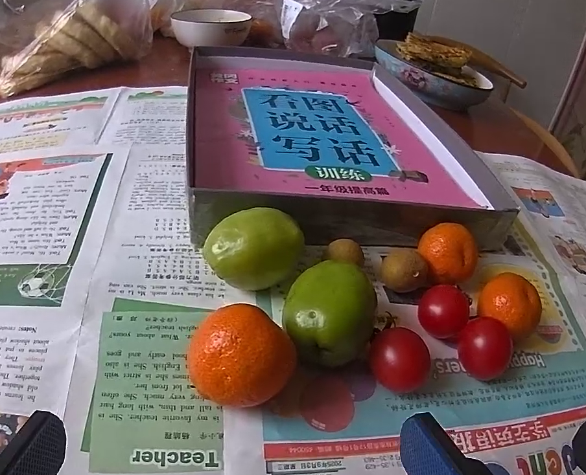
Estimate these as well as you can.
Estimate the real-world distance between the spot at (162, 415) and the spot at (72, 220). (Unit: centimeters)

Approximately 14.9 centimeters.

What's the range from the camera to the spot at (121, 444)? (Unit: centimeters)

Approximately 13.5 centimeters.

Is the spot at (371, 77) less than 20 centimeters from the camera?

No.

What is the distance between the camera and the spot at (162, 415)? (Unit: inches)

Approximately 5.9 inches.

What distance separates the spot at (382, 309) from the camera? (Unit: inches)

Approximately 8.5 inches.

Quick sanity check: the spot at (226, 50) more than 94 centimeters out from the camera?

No.

